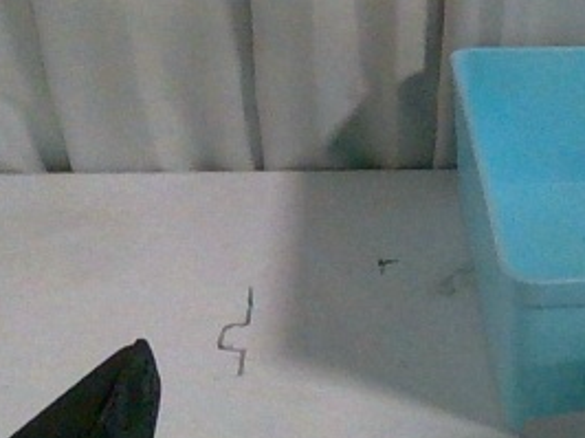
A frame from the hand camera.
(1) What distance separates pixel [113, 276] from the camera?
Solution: 54.6 cm from the camera.
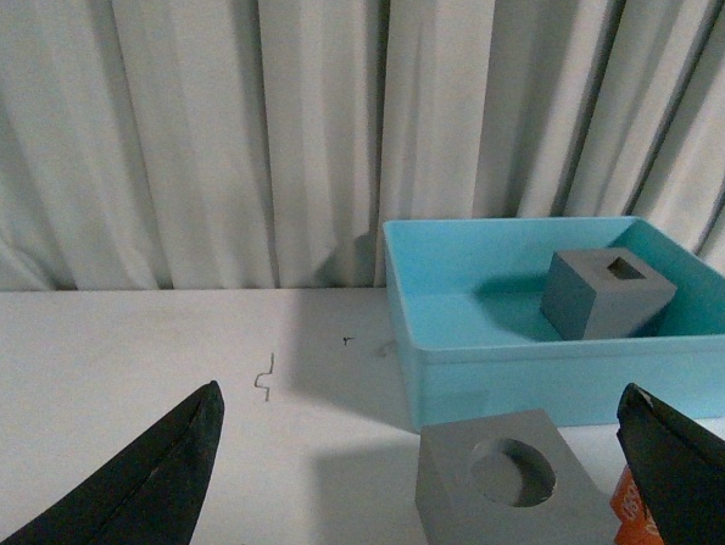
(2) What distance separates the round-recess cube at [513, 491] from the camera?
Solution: 29.3 cm from the camera.
